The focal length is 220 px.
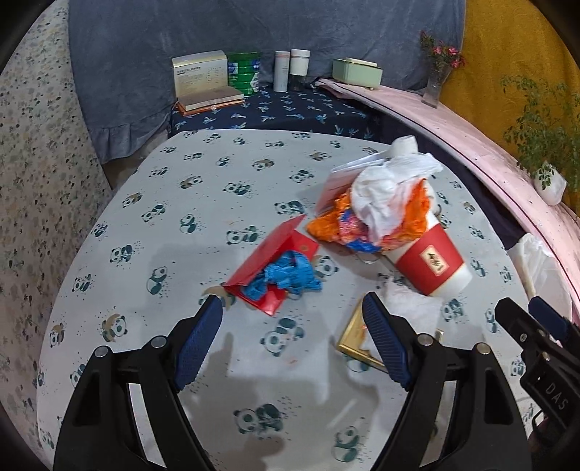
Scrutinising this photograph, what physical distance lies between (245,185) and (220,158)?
9.8 cm

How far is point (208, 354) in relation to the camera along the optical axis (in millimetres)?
154

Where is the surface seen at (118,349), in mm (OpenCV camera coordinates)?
(-159, 105, 139)

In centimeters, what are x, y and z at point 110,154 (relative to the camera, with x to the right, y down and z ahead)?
(-65.6, -29.3, 57.3)

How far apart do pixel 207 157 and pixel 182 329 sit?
342 mm

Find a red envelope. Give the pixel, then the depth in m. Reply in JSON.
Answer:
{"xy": [276, 250], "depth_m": 0.182}

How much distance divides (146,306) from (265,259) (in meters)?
0.128

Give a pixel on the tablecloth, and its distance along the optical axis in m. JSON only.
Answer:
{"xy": [189, 203], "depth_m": 0.273}

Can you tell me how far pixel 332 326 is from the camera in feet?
0.590

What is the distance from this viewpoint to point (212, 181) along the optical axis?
0.307m

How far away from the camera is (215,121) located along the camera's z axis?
535 mm

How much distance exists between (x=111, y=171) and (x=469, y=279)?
3.528ft

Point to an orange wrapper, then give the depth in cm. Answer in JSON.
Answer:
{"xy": [410, 214], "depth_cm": 16.9}

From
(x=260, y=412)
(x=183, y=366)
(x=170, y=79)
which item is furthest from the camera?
(x=170, y=79)

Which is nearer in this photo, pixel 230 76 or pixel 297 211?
pixel 297 211

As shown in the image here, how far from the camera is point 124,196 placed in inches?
11.05

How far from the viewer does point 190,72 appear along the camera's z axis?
576mm

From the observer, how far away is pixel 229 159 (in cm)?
35.1

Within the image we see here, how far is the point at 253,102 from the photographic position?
2.215 feet

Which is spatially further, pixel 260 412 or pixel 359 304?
pixel 359 304
